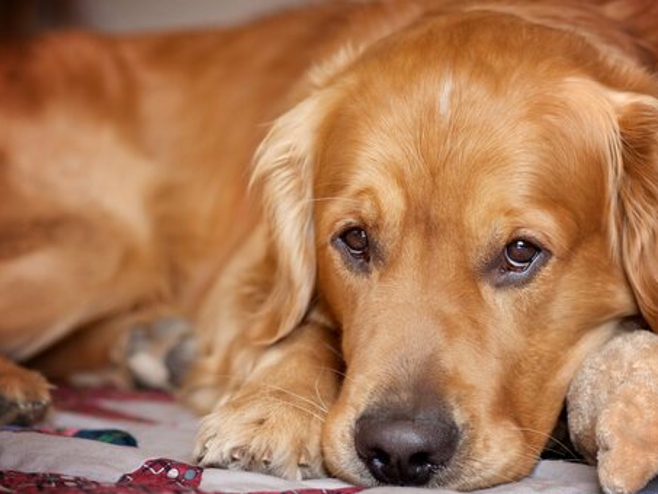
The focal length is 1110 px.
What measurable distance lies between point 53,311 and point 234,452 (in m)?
1.64

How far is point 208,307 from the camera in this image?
3.83 m

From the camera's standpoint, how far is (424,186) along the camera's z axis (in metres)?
2.60

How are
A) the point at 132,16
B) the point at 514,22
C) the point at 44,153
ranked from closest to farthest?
the point at 514,22 < the point at 44,153 < the point at 132,16

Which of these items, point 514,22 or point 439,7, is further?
point 439,7

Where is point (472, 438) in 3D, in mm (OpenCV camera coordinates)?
(305, 405, 2351)

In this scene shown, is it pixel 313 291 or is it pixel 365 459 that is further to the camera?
pixel 313 291

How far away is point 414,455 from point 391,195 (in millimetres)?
666

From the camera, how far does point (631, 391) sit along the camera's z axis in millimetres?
2295

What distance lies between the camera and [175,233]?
4.24m

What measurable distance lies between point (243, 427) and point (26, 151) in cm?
200

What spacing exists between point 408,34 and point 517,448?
3.85 feet

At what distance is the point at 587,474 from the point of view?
8.00 ft

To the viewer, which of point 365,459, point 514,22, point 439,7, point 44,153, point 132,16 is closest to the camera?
point 365,459

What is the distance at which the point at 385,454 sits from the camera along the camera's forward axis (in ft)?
7.58

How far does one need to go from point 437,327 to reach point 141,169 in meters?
2.13

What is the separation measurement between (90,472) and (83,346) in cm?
179

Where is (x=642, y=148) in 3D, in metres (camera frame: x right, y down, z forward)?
(0.79, -0.25, 2.79)

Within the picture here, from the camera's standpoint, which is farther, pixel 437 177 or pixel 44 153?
pixel 44 153

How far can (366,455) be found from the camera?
235 cm

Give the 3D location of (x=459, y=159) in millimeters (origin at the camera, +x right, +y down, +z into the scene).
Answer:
(305, -205, 2588)

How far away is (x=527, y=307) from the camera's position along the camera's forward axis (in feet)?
8.44

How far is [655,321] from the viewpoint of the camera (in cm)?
270
